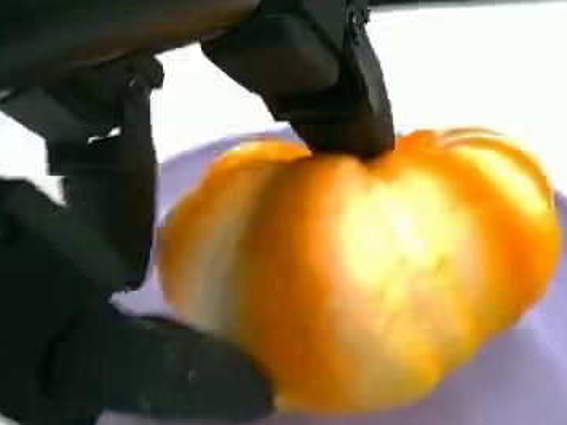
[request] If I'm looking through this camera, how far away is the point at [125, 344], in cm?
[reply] Around 10.6 cm.
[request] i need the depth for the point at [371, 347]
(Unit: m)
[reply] The depth is 0.130 m.
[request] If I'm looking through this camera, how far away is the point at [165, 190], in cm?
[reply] The point at [165, 190] sits about 26.2 cm away.
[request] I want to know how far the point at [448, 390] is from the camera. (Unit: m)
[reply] It's about 0.209 m away.
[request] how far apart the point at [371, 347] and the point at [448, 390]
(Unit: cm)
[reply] ~9.2 cm
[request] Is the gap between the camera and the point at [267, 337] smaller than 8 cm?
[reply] no
